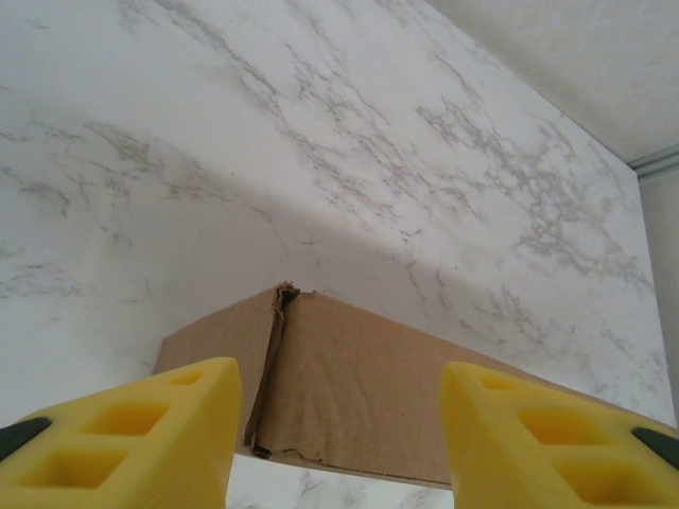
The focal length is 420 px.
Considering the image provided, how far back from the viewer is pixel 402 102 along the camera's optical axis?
0.433 m

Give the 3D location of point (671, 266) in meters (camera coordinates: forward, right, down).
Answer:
(0.721, 0.584, 0.025)

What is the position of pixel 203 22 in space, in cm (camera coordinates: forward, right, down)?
(32.1, -10.5, -17.9)

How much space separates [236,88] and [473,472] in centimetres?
31.8

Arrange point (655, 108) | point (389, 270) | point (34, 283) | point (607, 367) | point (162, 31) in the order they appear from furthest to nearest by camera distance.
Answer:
point (655, 108) → point (607, 367) → point (389, 270) → point (162, 31) → point (34, 283)

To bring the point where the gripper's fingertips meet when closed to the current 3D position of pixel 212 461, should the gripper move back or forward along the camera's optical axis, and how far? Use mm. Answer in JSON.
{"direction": "back", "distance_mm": 17}

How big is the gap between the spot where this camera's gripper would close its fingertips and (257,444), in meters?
0.041

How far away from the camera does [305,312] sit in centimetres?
13.5

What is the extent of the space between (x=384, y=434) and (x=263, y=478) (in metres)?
0.167

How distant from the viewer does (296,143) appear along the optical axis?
0.344 m

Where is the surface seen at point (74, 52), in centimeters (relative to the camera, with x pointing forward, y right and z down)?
(26.2, -16.8, -12.8)

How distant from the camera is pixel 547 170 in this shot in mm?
577

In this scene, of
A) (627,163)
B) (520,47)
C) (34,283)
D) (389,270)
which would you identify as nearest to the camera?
(34,283)

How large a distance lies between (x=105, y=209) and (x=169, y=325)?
8.0 centimetres

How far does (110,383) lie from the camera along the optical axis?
22.8 cm

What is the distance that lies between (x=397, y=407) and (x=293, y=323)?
47mm

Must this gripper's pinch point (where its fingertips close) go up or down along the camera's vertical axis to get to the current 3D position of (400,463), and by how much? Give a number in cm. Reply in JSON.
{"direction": "down", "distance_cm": 4.0}

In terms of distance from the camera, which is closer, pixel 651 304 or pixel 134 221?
pixel 134 221

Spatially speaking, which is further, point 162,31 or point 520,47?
point 520,47

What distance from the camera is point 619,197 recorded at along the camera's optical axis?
0.698 metres

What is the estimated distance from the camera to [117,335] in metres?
0.239

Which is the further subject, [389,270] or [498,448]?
[389,270]

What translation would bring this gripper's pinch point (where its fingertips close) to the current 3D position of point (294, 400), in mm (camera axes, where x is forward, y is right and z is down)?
(27, -14, 14)

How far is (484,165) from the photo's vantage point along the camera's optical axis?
491 mm

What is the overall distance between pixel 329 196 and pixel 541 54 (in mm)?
450

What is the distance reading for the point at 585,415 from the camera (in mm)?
68

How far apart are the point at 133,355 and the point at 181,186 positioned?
0.114 metres
